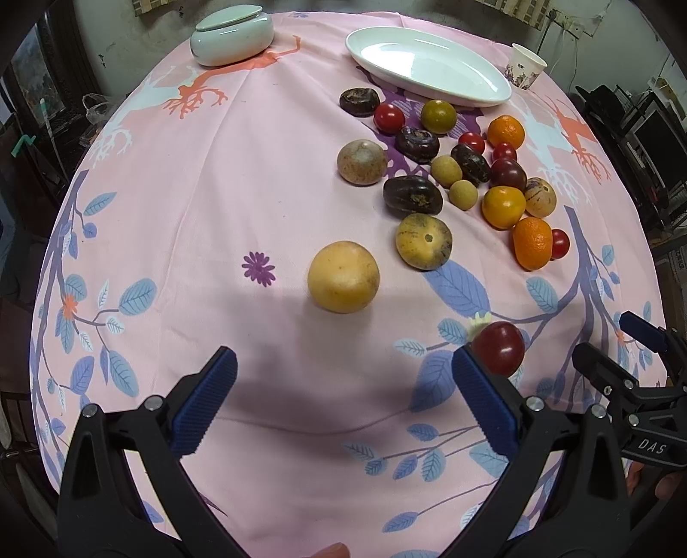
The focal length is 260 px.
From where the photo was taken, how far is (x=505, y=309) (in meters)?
0.18

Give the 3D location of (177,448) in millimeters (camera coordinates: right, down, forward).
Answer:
(-49, 51, 53)

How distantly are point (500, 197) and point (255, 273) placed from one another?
20.6 centimetres

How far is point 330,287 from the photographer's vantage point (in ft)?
0.52

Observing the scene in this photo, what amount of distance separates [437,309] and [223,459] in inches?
7.44

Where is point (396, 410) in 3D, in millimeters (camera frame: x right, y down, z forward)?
(35, 91, 155)

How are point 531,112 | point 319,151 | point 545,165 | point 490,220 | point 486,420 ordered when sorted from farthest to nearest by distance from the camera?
point 531,112
point 545,165
point 319,151
point 490,220
point 486,420

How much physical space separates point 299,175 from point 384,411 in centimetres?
19.4

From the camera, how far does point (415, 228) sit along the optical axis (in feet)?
0.56

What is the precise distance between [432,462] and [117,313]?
266 millimetres

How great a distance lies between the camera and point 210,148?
0.22m

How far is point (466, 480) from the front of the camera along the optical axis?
0.14 m

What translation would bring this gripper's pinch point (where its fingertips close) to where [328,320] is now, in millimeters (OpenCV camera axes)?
(-10, -3, 44)

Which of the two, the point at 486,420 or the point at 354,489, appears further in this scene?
the point at 354,489

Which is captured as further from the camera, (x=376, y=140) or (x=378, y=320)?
(x=376, y=140)

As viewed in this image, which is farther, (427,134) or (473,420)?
(427,134)

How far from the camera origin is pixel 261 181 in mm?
208

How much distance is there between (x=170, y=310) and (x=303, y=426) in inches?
4.95

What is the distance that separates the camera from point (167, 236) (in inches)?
7.22

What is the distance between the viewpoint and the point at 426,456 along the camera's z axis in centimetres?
14.4

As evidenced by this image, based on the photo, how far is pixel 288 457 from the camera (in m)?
0.14

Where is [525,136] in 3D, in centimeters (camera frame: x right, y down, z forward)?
(25.6, -19.2, 26.8)

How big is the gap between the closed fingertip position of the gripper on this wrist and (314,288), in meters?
0.04

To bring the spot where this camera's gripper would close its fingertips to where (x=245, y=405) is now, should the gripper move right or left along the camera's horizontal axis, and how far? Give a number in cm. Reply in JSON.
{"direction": "left", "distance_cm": 6.4}

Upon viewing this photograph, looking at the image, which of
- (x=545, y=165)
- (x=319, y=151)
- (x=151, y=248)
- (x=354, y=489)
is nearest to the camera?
(x=354, y=489)

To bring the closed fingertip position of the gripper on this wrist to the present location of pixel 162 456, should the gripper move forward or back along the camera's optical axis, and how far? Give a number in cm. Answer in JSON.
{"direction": "back", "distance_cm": 8.8}

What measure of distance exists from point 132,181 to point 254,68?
230 mm
